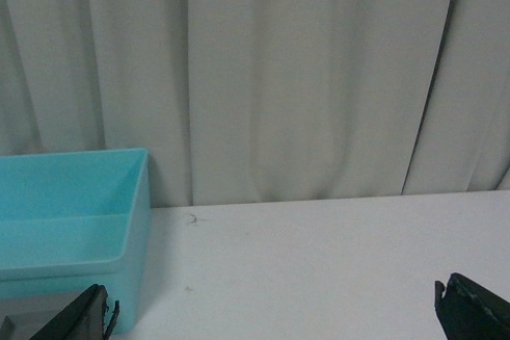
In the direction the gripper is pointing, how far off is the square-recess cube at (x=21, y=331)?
163 millimeters.
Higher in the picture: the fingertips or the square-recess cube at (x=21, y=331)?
The fingertips.
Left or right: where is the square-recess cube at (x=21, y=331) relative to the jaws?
Left.
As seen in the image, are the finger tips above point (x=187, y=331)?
Yes.
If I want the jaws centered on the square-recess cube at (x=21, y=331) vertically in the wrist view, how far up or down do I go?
Down: 199 millimeters.
